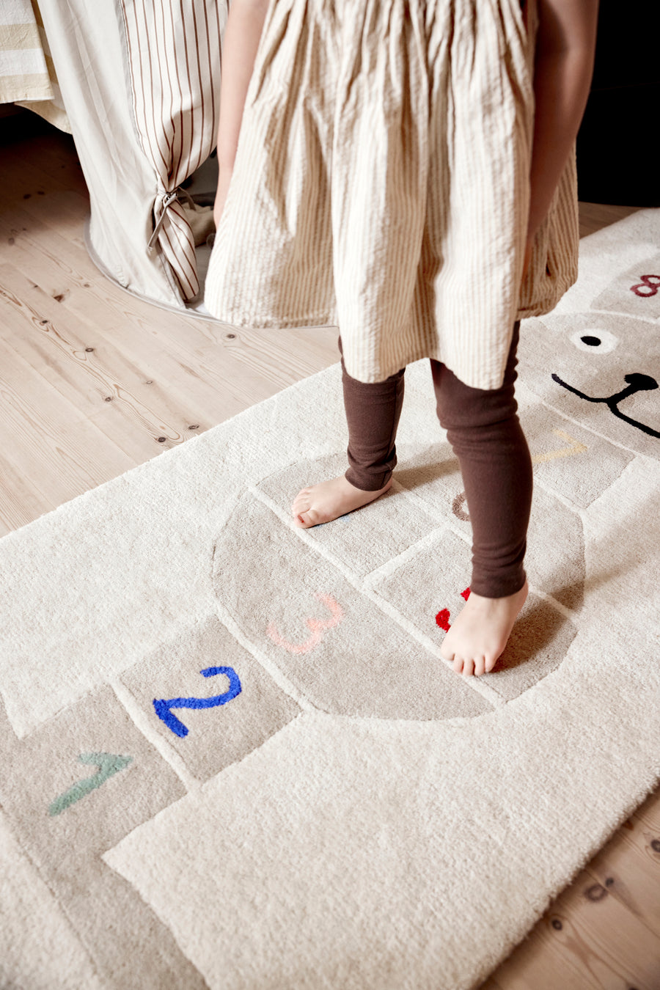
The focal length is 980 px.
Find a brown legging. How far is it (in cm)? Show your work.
Location: (474, 452)
Edges: (339, 339), (523, 582)
Size in pixels = √((523 - 339)² + (582 - 339)²) = 305 px
Real size ≈ 35.0 cm
Depth = focal length × real size / size in pixels = 980 × 35.0 / 305 = 112.5 cm
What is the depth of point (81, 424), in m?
1.604
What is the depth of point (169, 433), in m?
1.582
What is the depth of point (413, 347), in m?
1.022
